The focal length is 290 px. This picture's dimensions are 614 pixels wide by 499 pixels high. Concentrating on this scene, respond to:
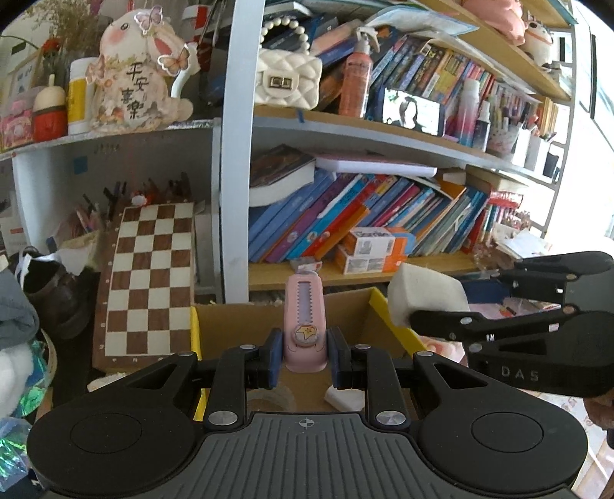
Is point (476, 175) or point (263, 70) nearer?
point (263, 70)

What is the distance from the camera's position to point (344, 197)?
1.769 feet

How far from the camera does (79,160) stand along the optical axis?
0.498 meters

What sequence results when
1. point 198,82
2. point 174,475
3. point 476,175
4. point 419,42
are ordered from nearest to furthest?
point 174,475
point 198,82
point 419,42
point 476,175

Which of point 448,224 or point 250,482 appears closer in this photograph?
point 250,482

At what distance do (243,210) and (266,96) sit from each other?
6.63 inches

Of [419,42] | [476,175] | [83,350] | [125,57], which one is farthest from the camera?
[476,175]

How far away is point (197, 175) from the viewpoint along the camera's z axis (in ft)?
2.014

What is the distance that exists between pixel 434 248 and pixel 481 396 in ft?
2.272

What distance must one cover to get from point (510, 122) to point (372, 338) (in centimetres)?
58.3

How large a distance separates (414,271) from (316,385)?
247 mm

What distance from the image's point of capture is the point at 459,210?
25.65 inches

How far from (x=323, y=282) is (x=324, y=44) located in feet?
1.396

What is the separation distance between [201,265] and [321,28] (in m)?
0.463

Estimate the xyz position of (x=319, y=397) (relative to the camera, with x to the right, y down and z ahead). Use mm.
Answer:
(14, 175, 351)

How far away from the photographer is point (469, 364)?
0.390 feet

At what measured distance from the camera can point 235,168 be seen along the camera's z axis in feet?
1.201

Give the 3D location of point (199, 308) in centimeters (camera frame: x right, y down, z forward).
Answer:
(-12.3, 5.0, 30.8)

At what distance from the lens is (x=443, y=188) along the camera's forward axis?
2.126 ft

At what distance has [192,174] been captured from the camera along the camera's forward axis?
1.988 feet

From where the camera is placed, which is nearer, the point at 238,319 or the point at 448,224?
the point at 238,319

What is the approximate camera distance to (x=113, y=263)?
1.176 feet

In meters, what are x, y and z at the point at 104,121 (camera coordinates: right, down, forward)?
(-0.274, -0.193, 0.276)
